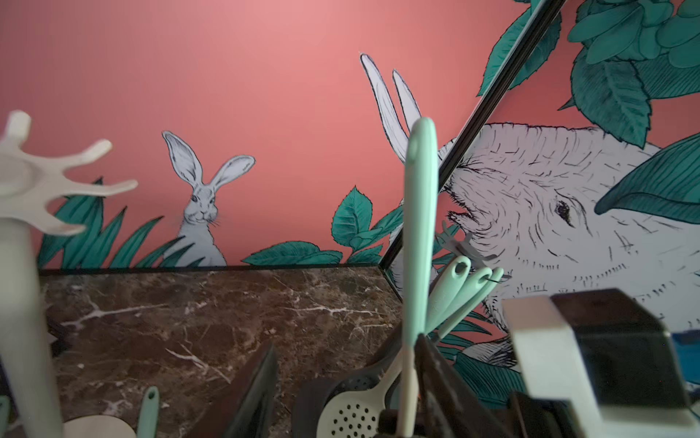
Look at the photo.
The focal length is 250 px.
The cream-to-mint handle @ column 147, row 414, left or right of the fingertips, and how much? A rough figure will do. 28 centimetres left.
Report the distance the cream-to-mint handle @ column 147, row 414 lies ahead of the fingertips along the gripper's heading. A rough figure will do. 13 centimetres.
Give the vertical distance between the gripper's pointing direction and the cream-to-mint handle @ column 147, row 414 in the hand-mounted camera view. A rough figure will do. 31 centimetres down.
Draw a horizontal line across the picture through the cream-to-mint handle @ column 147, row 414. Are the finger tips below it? No.
